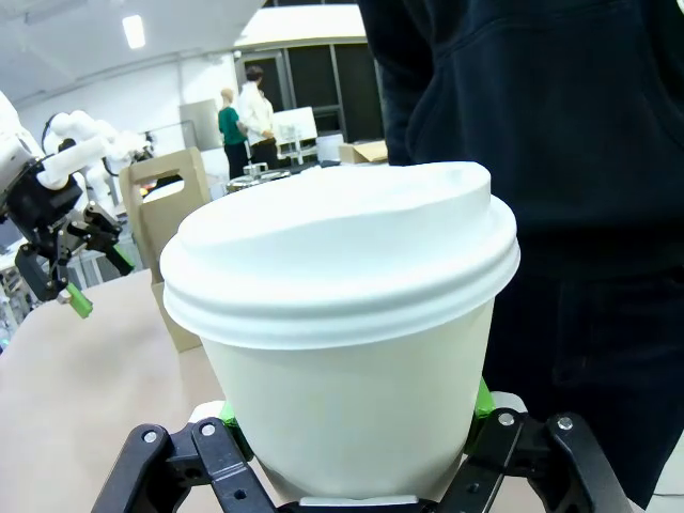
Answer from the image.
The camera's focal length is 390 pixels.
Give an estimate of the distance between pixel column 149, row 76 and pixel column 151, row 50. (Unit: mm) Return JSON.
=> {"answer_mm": 671}
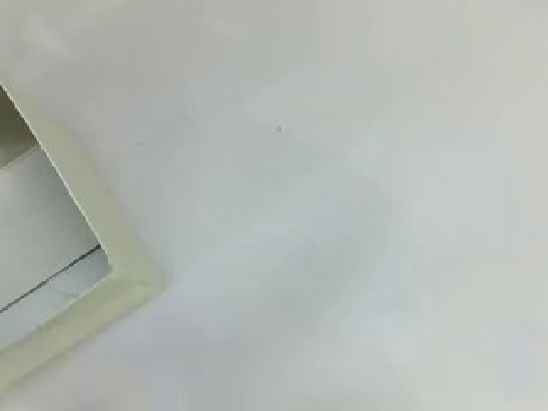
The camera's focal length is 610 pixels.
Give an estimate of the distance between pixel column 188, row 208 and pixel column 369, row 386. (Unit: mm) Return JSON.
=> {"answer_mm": 102}
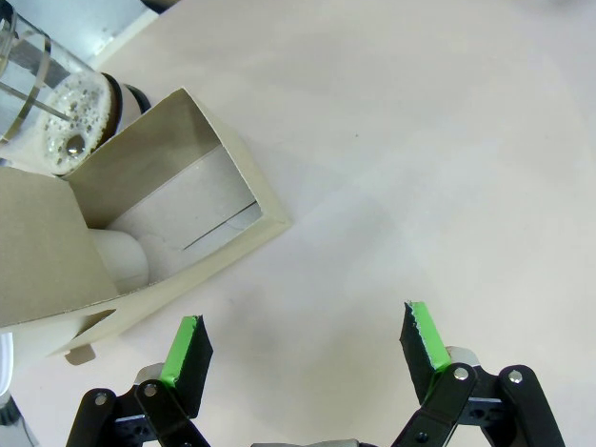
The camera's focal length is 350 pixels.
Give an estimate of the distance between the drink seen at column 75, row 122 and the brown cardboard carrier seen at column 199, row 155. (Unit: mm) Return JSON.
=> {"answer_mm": 100}
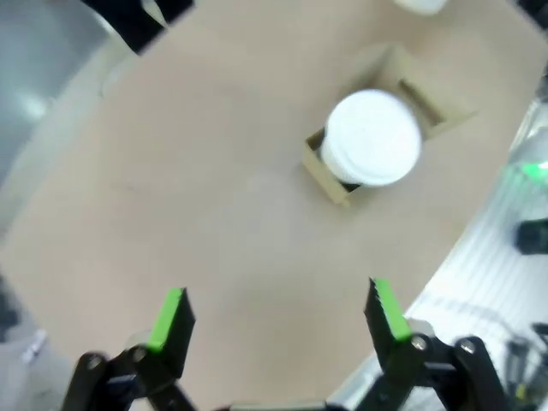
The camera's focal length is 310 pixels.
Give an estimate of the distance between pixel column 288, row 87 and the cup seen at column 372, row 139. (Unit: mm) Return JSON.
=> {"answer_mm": 242}
